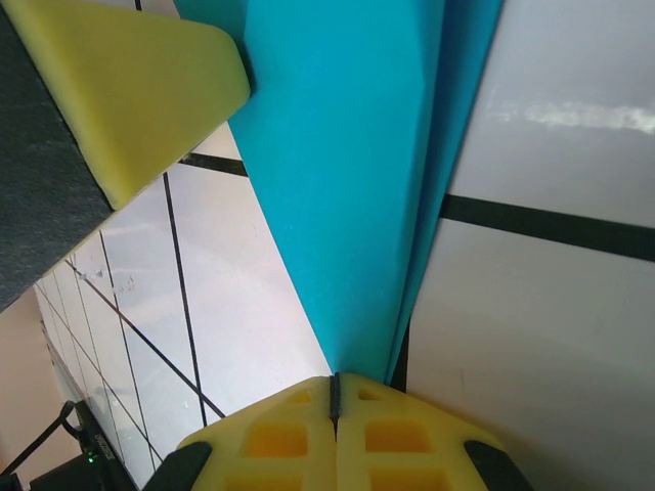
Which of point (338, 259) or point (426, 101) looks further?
point (338, 259)

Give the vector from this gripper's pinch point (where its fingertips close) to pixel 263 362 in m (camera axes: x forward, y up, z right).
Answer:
(0.029, 0.000, -0.021)

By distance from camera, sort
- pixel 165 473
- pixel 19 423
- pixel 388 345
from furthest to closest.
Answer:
pixel 19 423 > pixel 388 345 > pixel 165 473

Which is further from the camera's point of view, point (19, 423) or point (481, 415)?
point (19, 423)

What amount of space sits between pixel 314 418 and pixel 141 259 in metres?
0.140

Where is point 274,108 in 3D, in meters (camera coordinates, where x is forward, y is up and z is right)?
(0.086, 0.030, -0.011)

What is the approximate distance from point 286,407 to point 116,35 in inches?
2.81

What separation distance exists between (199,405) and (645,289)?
0.171 metres

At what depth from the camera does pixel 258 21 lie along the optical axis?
81 millimetres

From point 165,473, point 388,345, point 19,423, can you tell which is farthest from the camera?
point 19,423

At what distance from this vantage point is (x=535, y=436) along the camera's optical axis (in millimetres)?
63

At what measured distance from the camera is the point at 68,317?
1.303 feet

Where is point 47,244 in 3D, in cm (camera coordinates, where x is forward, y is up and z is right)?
(7.1, 0.1, -5.0)

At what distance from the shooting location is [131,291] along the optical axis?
207mm

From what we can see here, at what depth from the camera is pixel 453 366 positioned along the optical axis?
7.1 cm

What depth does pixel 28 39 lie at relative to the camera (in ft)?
0.196

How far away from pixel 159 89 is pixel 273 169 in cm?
2.9

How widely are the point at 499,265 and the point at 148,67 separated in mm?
68

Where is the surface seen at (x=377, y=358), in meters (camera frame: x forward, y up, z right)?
(0.084, -0.022, 0.010)

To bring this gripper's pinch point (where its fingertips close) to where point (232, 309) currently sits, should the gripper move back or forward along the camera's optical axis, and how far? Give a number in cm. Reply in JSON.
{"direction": "forward", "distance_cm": 3.5}

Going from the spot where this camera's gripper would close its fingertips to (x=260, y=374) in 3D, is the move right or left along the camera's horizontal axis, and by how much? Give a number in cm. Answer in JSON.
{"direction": "left", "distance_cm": 2.3}

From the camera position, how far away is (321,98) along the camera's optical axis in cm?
7.6

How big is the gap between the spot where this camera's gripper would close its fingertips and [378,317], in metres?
0.026

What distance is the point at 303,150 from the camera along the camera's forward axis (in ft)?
0.274

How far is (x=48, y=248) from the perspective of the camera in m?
0.072

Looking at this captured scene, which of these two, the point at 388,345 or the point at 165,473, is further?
the point at 388,345
